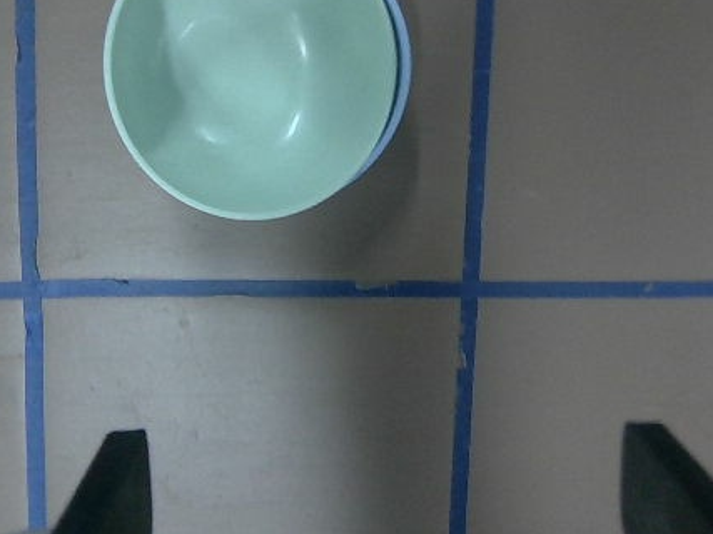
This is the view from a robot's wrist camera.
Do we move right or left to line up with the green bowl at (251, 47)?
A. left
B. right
A. left
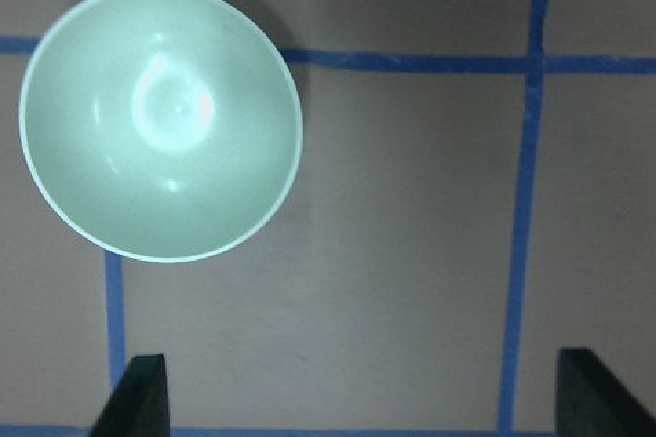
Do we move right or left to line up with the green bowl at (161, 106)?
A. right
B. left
B. left
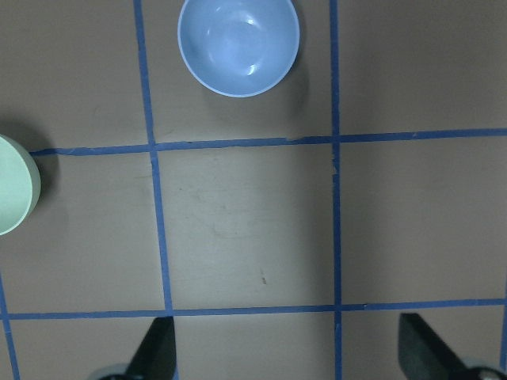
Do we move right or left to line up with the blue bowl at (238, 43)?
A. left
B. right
A. left
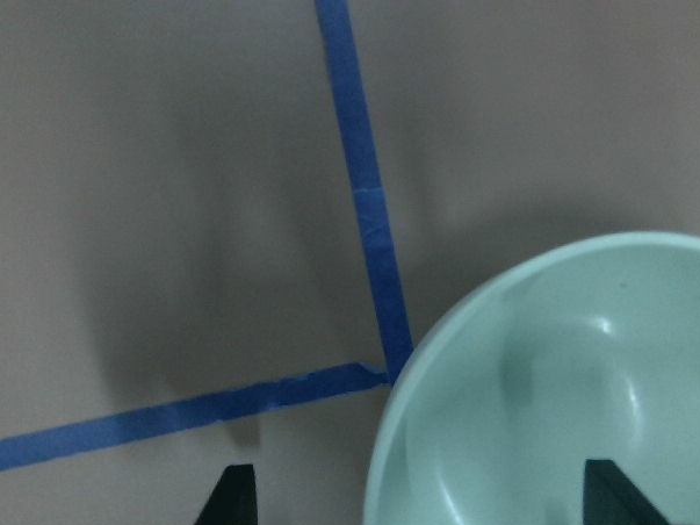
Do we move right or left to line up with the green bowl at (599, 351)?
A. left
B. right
B. right
